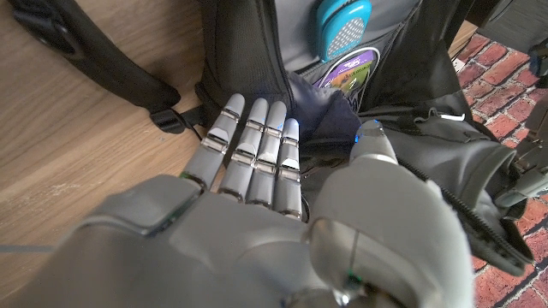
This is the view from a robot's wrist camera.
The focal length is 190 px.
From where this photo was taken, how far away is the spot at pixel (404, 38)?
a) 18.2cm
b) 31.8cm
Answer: b)
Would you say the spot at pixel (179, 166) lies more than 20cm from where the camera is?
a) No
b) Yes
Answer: b)
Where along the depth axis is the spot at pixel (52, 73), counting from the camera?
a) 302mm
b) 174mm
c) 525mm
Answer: b)
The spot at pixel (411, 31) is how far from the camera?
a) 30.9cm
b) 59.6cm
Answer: a)
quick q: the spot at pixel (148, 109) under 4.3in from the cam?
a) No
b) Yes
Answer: a)
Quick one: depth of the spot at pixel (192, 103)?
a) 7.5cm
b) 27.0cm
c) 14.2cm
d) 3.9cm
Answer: b)
